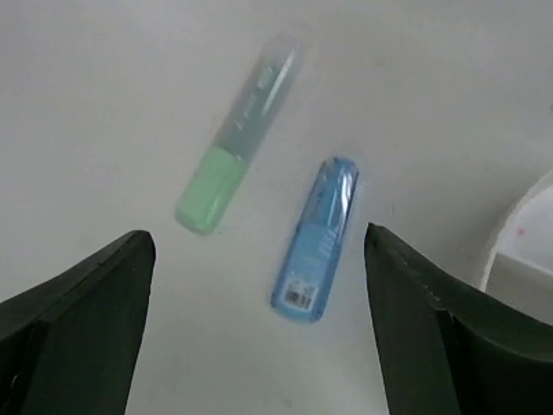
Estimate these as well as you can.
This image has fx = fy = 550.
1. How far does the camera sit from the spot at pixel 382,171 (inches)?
11.1 inches
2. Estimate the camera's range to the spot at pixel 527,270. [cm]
18.2 centimeters
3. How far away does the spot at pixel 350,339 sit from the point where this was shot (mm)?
275 millimeters
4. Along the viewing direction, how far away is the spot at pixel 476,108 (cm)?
27.4 centimeters
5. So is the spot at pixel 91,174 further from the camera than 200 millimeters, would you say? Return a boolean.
true
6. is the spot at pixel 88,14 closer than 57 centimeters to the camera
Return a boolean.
true
